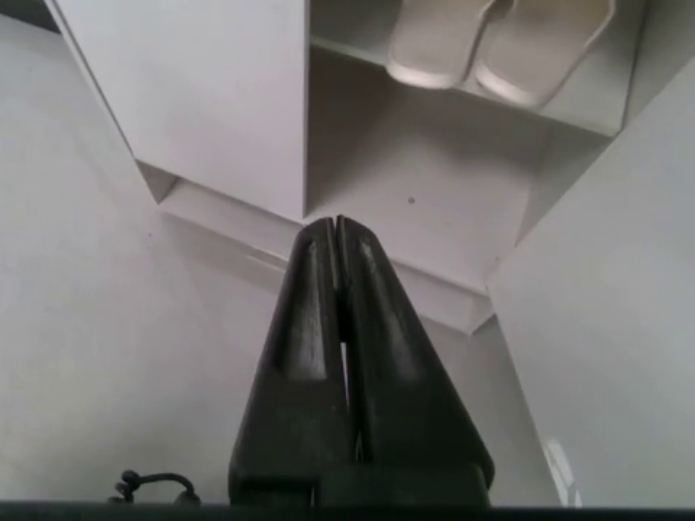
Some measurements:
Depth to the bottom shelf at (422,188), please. 709 mm.
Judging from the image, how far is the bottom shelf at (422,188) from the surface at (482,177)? 94 mm.
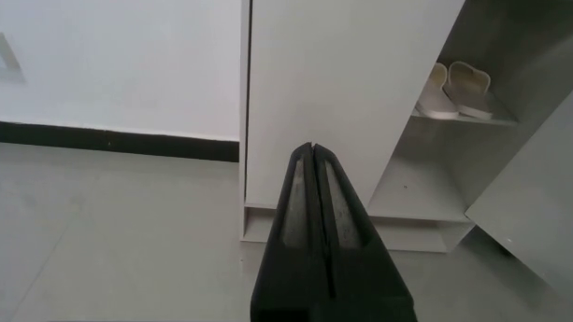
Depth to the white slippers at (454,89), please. 659 mm.
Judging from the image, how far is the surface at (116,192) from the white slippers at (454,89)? 899 mm.
